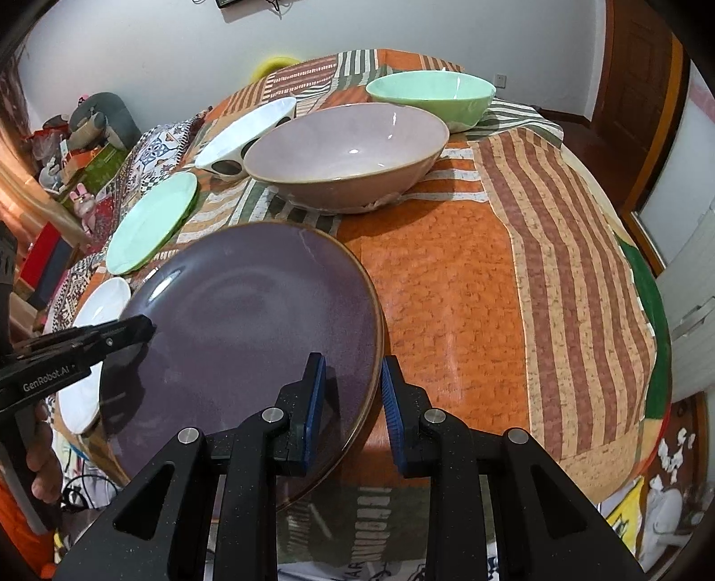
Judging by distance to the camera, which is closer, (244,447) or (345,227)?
(244,447)

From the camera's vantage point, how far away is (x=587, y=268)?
0.467 feet

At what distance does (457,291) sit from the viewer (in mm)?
148

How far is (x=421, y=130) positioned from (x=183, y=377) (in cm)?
24.9

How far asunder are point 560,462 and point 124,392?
0.866ft

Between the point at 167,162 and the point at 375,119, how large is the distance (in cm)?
66.0

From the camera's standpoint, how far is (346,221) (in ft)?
0.63

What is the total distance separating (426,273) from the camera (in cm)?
15.7

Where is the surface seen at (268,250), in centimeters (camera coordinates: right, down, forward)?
(-5.7, -2.6, 17.2)

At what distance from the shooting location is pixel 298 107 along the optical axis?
413 millimetres

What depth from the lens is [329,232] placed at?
0.19m

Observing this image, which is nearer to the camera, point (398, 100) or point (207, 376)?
point (207, 376)

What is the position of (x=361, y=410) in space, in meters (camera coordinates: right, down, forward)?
(0.002, 0.049, 0.107)

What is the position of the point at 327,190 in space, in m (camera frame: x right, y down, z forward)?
(-0.017, -0.058, 0.153)

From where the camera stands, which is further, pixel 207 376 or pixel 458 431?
pixel 207 376

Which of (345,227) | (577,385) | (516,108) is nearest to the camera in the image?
(577,385)

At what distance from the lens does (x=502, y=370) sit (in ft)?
0.41

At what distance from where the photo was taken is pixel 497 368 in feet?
0.41

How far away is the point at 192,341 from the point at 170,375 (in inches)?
1.09

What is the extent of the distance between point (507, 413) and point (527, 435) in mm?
61

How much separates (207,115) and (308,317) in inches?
33.68

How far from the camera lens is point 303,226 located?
0.555ft

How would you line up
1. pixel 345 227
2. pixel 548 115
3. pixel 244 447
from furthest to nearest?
1. pixel 548 115
2. pixel 345 227
3. pixel 244 447
